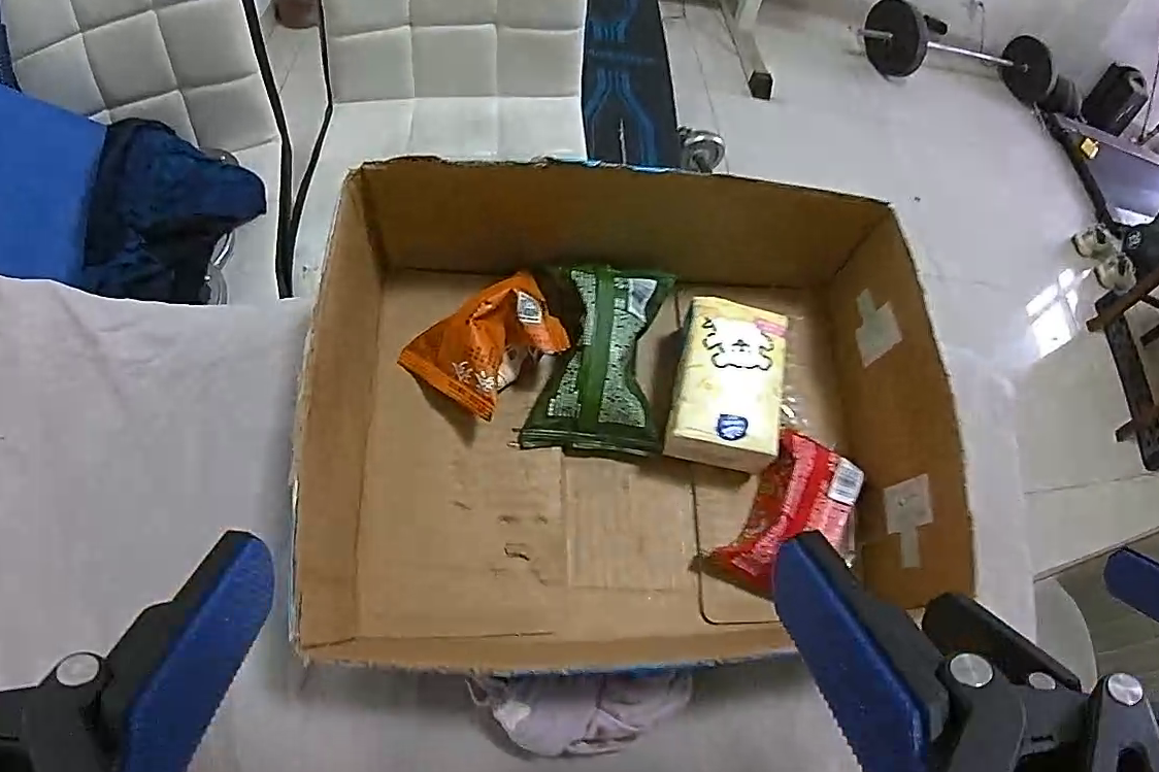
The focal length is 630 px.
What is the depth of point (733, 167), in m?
1.413
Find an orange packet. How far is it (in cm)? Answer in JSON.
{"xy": [465, 356], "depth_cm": 34.1}
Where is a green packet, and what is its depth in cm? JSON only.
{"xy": [592, 407], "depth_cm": 34.4}
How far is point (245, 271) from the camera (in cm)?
74.0
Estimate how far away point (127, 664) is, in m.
0.066
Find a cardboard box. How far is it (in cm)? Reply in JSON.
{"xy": [449, 546], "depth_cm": 33.2}
